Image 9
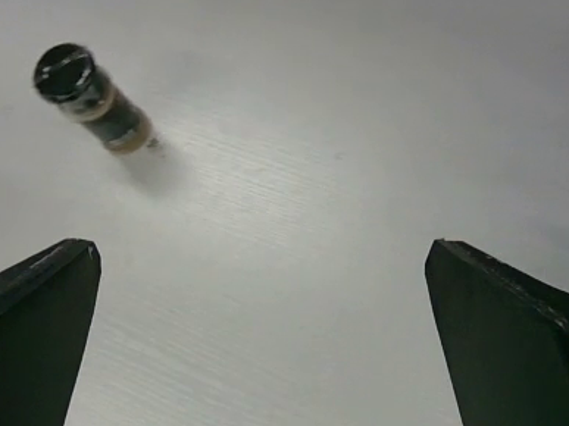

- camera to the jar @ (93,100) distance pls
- Around 35.8 cm
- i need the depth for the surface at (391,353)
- Around 38.7 cm
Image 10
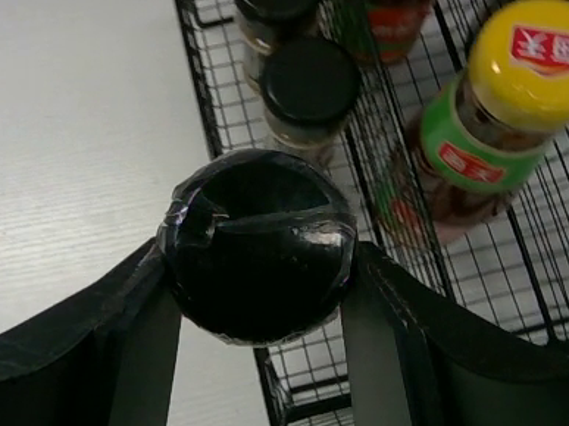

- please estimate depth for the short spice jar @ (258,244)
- Around 11.9 cm
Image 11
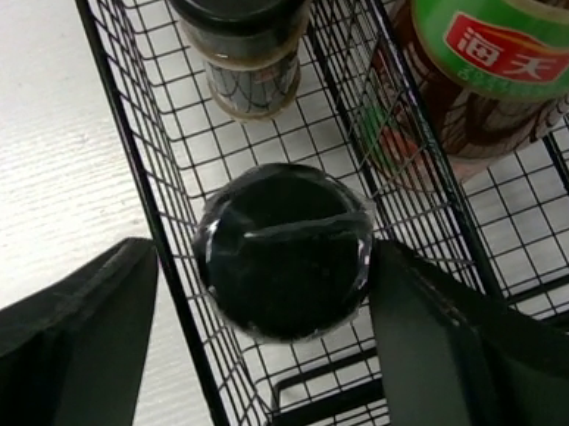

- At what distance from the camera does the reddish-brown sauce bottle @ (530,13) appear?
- Around 8.8 cm
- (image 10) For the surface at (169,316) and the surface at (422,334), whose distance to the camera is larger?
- The surface at (169,316)
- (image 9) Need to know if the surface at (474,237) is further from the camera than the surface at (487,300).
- Yes
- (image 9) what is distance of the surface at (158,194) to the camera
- Around 43.0 cm
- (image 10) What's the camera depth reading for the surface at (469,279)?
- Around 34.8 cm
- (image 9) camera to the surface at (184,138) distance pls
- Around 43.8 cm
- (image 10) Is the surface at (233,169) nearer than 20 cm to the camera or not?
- Yes
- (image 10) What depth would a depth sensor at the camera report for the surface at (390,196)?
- Around 25.6 cm
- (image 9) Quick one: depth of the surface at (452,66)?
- Around 43.0 cm
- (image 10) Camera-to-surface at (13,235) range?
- Around 36.3 cm
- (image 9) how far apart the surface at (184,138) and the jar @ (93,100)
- Around 9.2 cm
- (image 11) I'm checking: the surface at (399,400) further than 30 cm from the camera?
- No
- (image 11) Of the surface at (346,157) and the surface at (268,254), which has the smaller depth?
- The surface at (268,254)
